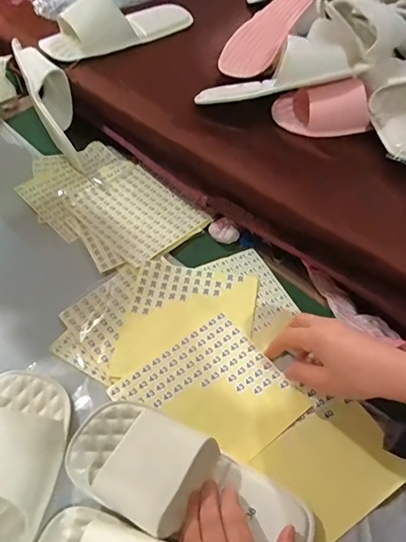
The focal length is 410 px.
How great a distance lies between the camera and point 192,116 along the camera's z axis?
602 millimetres

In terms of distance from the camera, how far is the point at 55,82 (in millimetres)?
734

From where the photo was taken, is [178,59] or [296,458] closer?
[296,458]

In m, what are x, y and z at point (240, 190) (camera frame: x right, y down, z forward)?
(0.051, -0.108, 0.564)

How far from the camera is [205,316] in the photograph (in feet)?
1.686

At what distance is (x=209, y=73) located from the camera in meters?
0.685

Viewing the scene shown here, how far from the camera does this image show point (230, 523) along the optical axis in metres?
0.337

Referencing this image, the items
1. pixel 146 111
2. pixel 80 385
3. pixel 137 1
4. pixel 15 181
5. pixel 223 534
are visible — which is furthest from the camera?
pixel 137 1

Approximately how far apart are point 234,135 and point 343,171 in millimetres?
158

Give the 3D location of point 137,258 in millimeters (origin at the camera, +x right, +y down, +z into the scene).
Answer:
(-90, -17, 570)

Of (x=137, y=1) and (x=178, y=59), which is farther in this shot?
(x=137, y=1)

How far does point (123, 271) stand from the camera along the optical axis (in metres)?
0.561

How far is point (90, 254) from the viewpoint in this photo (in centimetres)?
58.4

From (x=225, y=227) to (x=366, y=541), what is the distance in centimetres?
40.2

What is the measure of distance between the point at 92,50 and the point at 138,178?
0.228 meters

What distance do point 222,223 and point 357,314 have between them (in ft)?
0.746

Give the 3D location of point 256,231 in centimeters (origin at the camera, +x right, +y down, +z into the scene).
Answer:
(7.2, -5.3, 55.5)

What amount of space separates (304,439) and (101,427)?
0.211 metres

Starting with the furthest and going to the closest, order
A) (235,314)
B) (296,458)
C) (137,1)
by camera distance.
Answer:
(137,1), (235,314), (296,458)

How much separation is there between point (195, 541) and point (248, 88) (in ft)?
1.843

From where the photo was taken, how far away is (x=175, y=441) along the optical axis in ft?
1.217

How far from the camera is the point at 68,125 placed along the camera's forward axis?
755mm

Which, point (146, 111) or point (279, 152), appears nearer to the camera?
point (279, 152)
